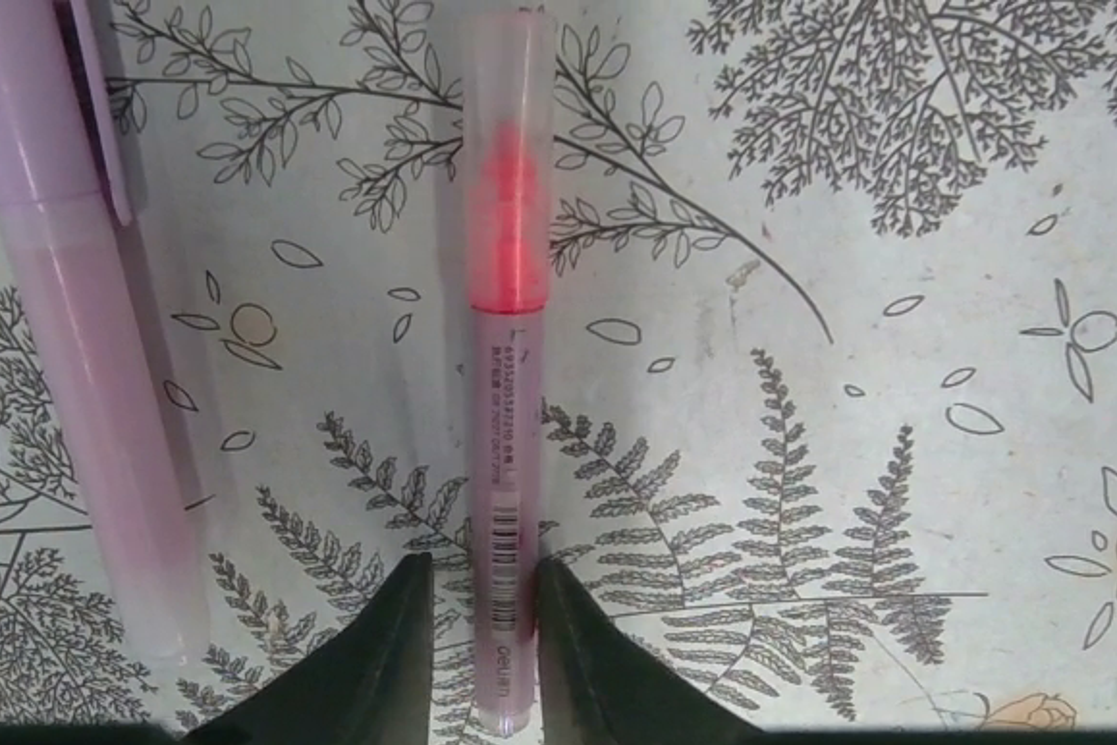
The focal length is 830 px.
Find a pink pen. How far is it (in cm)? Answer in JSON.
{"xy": [53, 255], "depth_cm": 11.3}
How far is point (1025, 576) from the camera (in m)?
0.144
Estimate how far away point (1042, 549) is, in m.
0.141
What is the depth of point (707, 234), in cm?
12.3
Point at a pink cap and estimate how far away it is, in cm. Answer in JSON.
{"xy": [2, 39], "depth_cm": 10.2}
